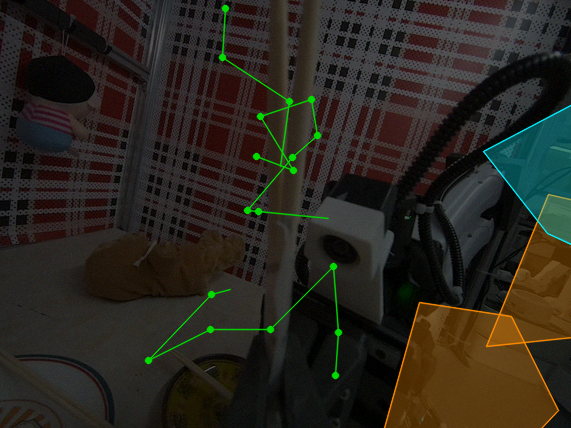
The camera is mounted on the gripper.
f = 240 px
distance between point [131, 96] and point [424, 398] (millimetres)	959
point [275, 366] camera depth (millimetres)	76
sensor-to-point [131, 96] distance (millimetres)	687
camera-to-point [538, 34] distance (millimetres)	579
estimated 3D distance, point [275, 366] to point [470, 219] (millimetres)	359
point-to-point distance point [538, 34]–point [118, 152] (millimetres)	1114
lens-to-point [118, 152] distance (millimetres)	702
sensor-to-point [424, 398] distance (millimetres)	412
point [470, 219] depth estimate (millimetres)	333
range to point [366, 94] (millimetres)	644
